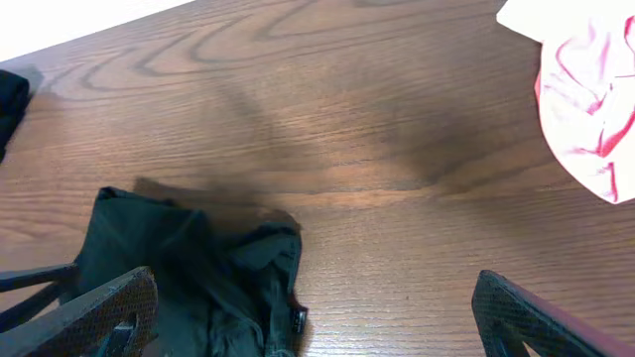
[INFO] forward gap from the fingertips along the gripper's pointing direction to the cloth @ [225, 278] (metres): 0.155
[INFO] the cloth @ [225, 278] offset left or right of the fingertips (metres): 0.082 to the left
